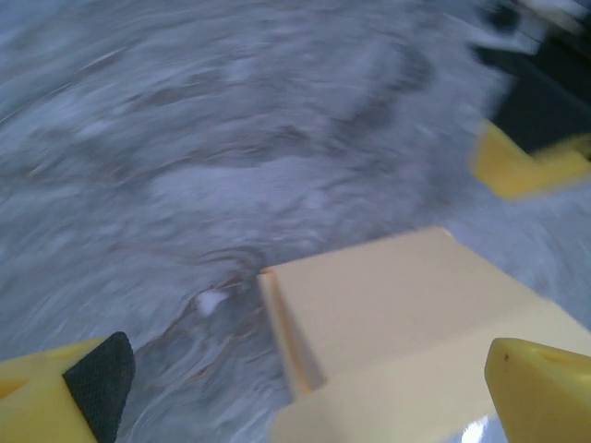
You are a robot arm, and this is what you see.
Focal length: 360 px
How far left/right must the TCP travel to sit in line with the box seen at (x=386, y=325)? Tell me briefly.

Roughly 4.5 cm right for the box seen at (x=386, y=325).

Along the approach vector, what's the offset from the TCP to the box seen at (x=386, y=325)? Tell me briefly.

I'd say 8.7 cm.

